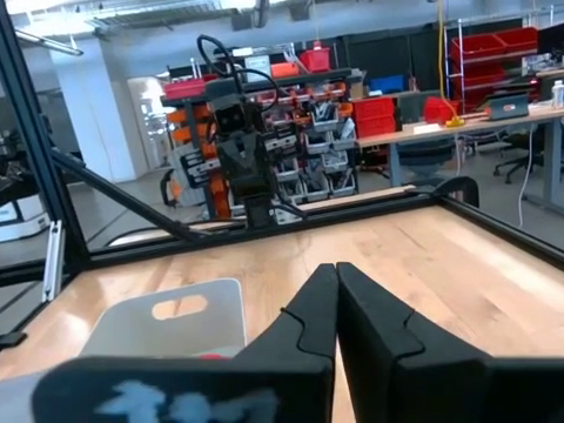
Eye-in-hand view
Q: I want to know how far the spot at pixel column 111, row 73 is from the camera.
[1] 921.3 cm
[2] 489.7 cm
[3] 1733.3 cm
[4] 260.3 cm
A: [2]
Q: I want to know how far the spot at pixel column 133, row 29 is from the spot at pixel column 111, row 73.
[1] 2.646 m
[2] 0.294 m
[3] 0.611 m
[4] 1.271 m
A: [3]
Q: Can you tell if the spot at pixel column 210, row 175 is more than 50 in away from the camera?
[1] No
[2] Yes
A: [1]
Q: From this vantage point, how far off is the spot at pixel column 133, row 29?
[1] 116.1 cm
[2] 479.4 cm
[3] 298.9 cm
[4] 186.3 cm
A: [2]
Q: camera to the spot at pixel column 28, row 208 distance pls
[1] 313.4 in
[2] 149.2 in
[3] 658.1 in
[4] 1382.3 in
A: [2]
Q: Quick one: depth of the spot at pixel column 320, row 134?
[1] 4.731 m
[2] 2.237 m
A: [2]
